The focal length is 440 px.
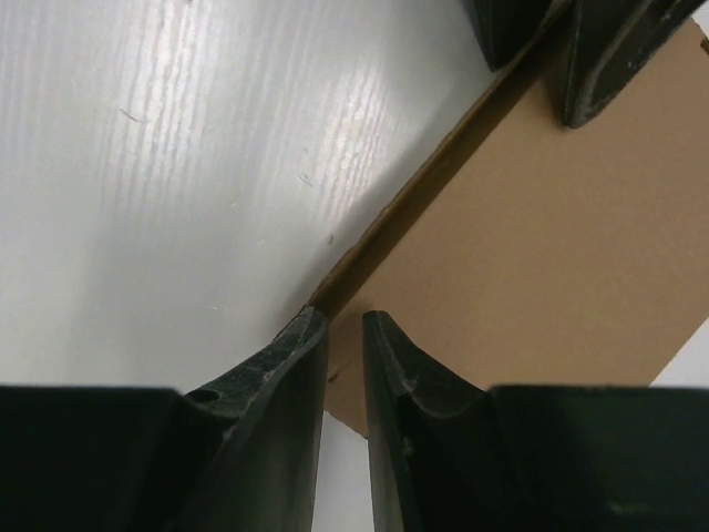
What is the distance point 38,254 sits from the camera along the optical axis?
0.163 metres

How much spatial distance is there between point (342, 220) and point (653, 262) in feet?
0.417

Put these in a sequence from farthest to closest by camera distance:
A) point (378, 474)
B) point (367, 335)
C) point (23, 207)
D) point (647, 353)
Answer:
point (647, 353), point (23, 207), point (367, 335), point (378, 474)

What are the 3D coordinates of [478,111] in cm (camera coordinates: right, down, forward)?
(5.0, -6.0, 17.2)

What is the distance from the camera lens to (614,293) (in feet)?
0.570

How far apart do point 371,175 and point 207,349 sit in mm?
100

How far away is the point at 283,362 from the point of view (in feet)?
0.302

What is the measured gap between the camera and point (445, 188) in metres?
0.155

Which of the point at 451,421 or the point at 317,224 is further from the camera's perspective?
the point at 317,224

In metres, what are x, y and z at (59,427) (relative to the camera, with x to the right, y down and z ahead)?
(-0.021, 0.012, 0.032)

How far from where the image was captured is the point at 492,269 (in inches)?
6.45

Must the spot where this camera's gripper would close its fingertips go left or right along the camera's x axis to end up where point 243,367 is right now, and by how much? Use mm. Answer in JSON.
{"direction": "left", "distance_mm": 20}

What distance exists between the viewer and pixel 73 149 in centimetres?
15.8

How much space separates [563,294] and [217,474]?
0.163 metres

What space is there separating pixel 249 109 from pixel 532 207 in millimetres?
113

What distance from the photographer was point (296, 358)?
0.310 feet

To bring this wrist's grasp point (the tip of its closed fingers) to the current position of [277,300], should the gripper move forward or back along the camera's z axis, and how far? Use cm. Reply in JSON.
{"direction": "forward", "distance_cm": 3.4}

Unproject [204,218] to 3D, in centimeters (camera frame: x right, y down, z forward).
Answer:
(-5.8, -1.7, 17.2)

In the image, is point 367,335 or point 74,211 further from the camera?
point 74,211

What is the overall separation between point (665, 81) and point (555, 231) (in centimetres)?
6.9

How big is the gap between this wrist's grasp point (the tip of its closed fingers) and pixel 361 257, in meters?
0.032

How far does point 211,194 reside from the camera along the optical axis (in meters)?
0.170

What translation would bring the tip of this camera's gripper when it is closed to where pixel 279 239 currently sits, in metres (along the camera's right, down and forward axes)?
(-0.027, -0.028, 0.029)

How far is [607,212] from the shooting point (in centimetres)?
16.7

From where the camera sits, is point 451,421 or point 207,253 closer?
point 451,421

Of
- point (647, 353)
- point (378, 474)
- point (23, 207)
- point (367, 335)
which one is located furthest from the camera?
point (647, 353)

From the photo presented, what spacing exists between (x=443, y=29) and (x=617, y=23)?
0.245 feet
